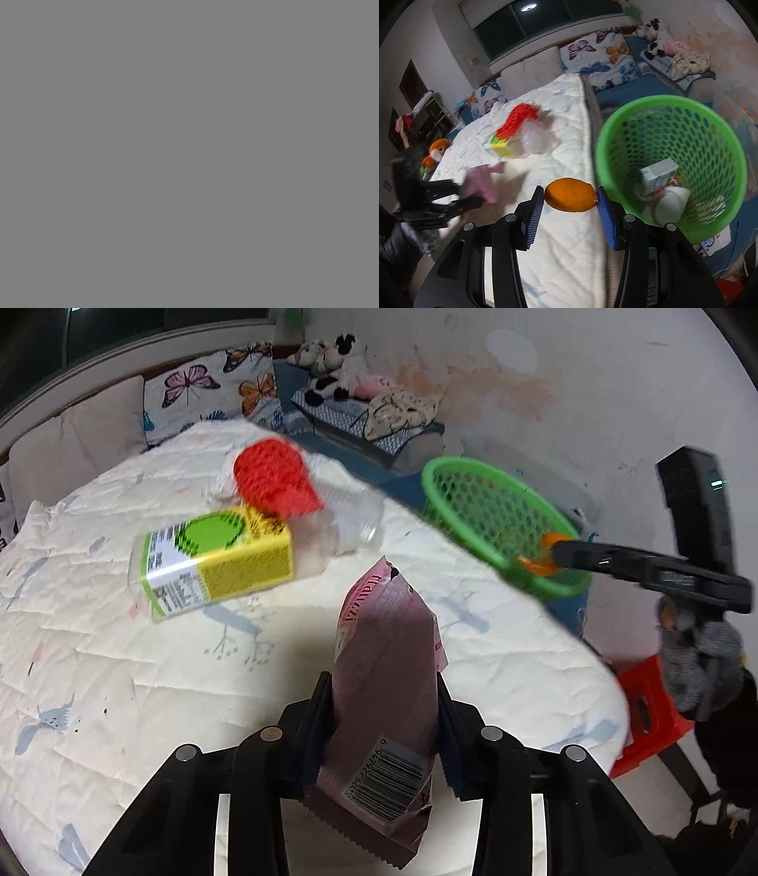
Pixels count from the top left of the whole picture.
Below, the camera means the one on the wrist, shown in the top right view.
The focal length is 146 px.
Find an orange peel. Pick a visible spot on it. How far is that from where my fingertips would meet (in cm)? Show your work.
Where the fingertips would meet: pixel (571, 192), depth ≈ 12.9 cm
Orange peel: pixel (570, 197), depth ≈ 11.0 cm
Forward = object depth - fingertip depth = 11.0 - 12.9 = -1.9 cm
Right of the fingertips ≈ -0.1 cm
Down from the fingertips ≈ -0.1 cm
Distance = √(forward² + right² + down²) = √((-1.9)² + (-0.1)² + (-0.1)²) = 1.9 cm
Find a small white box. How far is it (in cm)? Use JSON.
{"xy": [659, 177], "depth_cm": 30.2}
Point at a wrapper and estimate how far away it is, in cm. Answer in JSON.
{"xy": [483, 182], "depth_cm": 18.9}
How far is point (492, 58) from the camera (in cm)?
166.6
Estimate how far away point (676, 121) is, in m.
0.255
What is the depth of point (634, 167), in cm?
36.4
